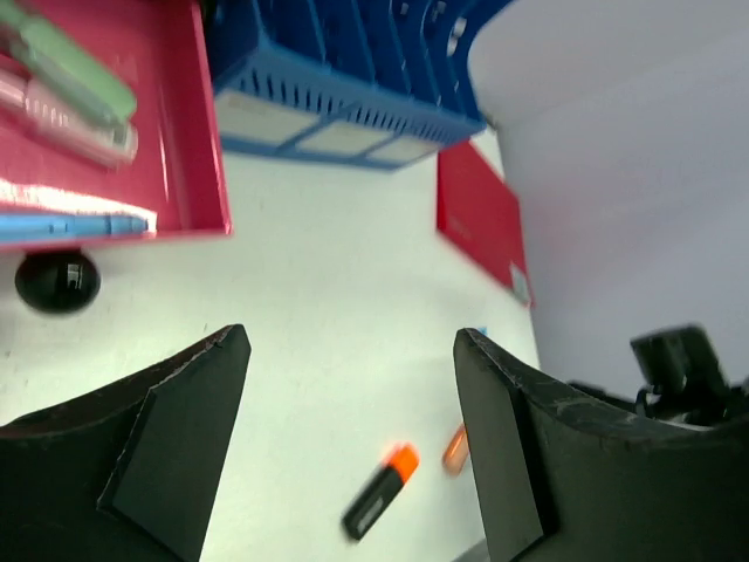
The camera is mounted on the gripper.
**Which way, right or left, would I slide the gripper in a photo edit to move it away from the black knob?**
right

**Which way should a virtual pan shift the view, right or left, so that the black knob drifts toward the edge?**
right

